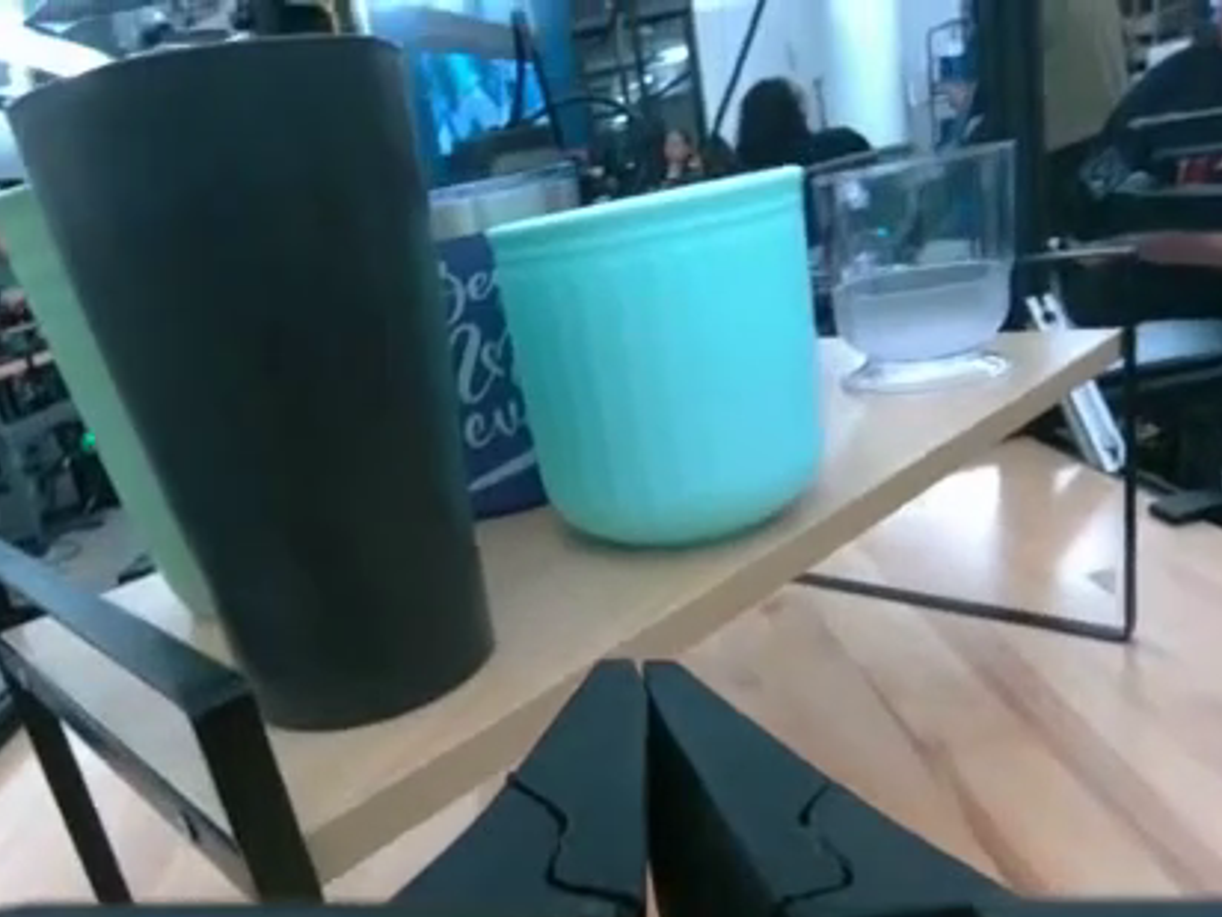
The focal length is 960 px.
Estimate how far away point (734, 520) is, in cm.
25.9
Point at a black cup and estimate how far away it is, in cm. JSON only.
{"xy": [220, 158], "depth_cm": 16.0}
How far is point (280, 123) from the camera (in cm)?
16.3
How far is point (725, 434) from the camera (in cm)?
25.0
